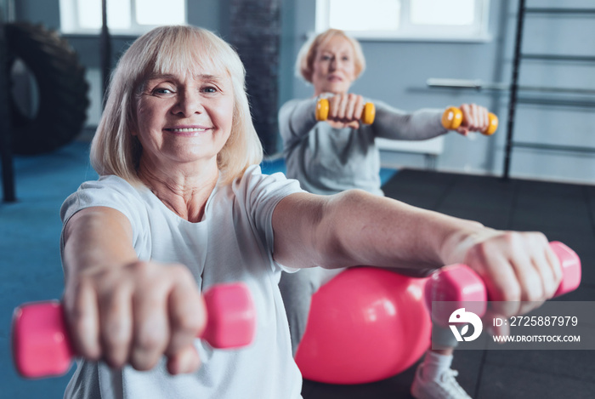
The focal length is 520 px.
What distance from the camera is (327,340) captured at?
1485mm

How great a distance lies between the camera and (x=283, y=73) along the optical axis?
5223mm

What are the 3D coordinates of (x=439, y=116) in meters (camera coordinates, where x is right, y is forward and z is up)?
(0.48, 1.76, 0.28)

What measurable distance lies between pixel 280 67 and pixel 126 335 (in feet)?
16.3

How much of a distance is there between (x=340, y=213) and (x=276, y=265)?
0.75 ft

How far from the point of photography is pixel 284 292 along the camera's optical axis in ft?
4.70

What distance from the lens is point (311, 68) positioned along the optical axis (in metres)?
2.35

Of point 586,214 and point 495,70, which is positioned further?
point 495,70

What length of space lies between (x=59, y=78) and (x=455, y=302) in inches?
209

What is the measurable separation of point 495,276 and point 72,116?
17.4ft

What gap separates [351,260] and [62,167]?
4656 mm

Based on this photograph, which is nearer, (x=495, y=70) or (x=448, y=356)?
(x=448, y=356)

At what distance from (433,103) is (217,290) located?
15.5 feet

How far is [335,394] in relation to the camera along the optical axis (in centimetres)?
160

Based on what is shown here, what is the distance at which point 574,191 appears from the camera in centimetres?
432

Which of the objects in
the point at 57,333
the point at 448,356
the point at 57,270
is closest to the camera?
the point at 57,333

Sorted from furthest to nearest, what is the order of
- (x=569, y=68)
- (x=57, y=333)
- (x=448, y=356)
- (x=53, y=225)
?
(x=569, y=68) → (x=53, y=225) → (x=448, y=356) → (x=57, y=333)

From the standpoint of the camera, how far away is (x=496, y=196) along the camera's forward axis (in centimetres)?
408

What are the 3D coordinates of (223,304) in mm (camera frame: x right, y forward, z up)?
(-58, 404, -82)

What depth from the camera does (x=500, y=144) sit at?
4.76 metres

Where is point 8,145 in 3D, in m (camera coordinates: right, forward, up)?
(-1.92, 3.47, 0.36)

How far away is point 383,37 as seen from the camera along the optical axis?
486 cm

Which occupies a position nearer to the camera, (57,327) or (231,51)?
(57,327)
